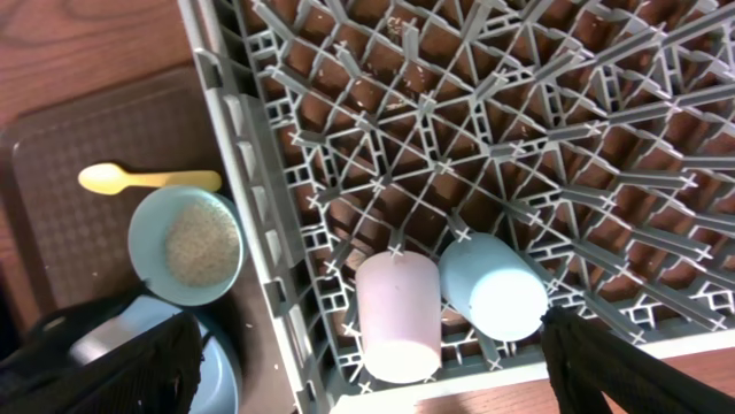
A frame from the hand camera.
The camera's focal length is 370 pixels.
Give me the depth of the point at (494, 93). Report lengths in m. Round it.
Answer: ~0.34m
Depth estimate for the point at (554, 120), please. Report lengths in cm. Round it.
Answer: ~34cm
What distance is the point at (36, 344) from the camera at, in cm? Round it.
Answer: ~23cm
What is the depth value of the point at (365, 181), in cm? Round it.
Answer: ~37cm
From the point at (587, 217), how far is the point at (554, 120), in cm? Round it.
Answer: ~10cm
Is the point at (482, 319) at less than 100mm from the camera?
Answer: no
